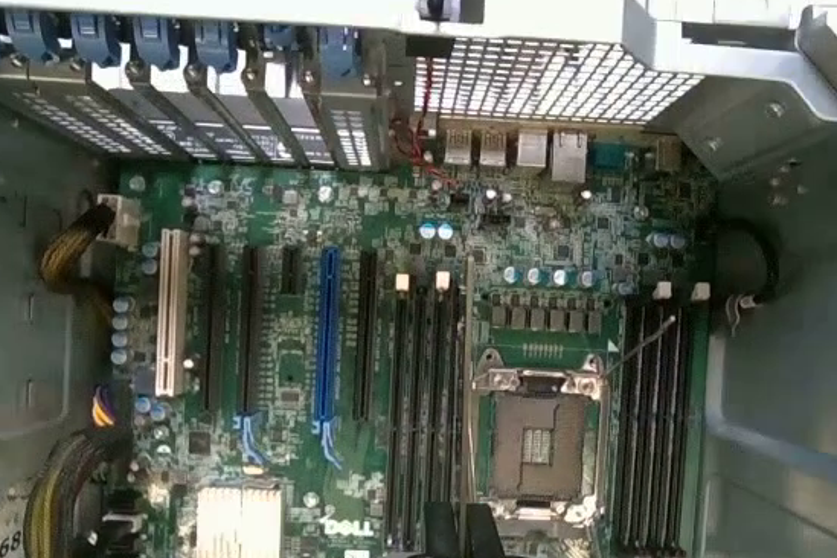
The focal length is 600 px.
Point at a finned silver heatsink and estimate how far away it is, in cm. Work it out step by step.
Location: (238, 526)
Endpoints: (197, 527), (282, 527)
Size in pixels = 282 - 197 = 85 px
Physical size ~ 4.6 cm
Depth = focal length * physical size / size in pixels = 600 * 4.6 / 85 = 32.5 cm
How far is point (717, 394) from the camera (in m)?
0.322
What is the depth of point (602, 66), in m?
0.219
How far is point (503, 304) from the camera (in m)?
0.324
